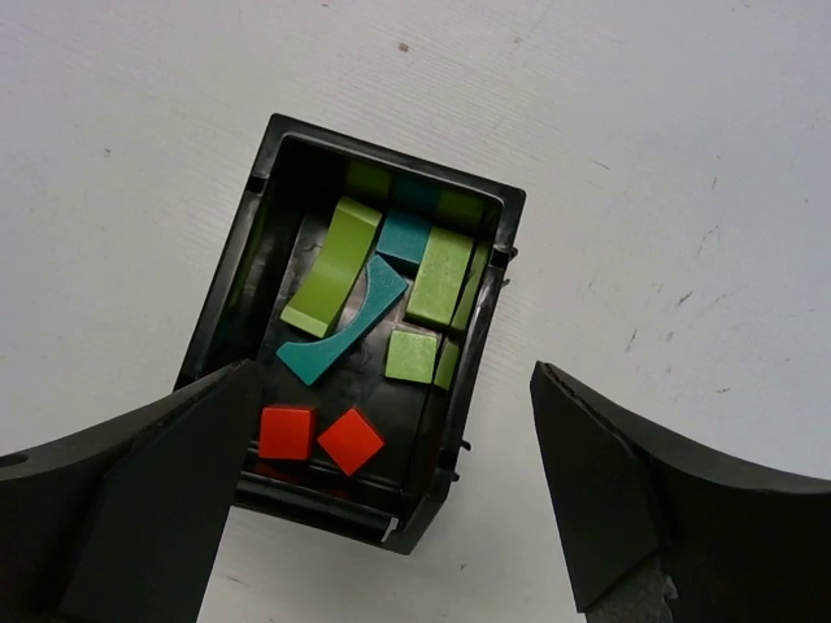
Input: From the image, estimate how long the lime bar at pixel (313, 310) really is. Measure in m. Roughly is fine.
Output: approximately 0.07 m
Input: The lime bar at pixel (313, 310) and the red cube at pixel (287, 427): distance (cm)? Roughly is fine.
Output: approximately 6 cm
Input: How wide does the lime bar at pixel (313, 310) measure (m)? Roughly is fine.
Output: approximately 0.02 m
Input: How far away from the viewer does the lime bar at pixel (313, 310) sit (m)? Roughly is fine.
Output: approximately 0.27 m
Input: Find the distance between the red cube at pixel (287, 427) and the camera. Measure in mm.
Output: approximately 257 mm
